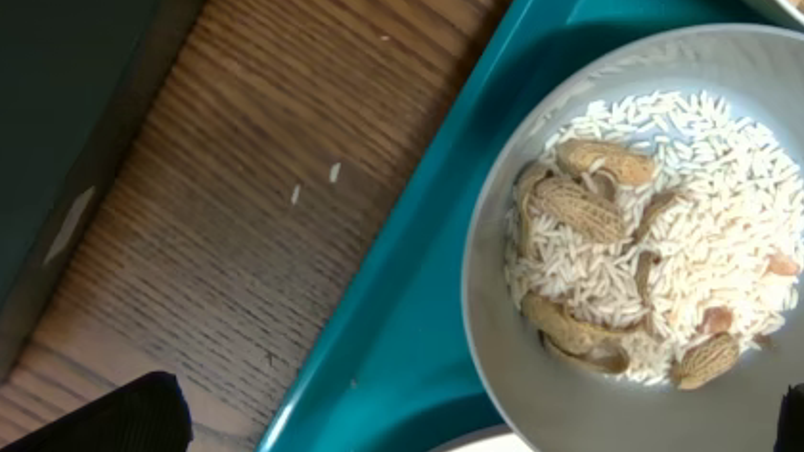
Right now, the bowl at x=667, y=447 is 3.9 in from the gripper tips.
